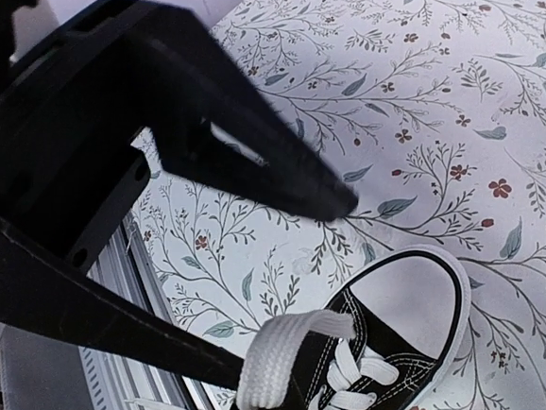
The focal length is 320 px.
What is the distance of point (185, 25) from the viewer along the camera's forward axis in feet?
0.26

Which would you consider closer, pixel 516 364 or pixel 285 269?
pixel 516 364

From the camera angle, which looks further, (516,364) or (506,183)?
(506,183)

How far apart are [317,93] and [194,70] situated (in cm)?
27.2

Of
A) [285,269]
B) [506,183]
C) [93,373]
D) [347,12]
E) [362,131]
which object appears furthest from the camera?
[347,12]

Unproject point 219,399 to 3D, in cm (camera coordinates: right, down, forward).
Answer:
(-4.4, 16.1, 23.2)

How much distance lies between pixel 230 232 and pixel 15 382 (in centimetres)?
55.6

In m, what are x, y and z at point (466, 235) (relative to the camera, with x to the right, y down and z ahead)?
(0.135, 0.021, 0.196)

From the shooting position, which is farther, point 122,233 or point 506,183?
point 122,233

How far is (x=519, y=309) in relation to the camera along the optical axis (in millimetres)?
157

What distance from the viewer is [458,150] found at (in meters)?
0.22

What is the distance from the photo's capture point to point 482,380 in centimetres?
15.1

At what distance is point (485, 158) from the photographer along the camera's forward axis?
0.21m

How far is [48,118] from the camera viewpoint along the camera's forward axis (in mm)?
60

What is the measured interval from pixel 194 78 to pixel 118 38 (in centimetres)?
2.4

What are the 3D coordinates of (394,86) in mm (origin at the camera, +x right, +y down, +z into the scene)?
(117, -114, 281)

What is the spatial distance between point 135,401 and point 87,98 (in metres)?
0.32

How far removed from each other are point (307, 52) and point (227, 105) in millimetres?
337

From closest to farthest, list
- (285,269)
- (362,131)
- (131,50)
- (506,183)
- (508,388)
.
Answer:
(131,50) → (508,388) → (506,183) → (285,269) → (362,131)

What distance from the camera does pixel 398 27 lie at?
313 millimetres

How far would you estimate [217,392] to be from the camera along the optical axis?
0.777ft

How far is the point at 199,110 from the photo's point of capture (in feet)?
0.28

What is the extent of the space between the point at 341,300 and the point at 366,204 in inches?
3.47
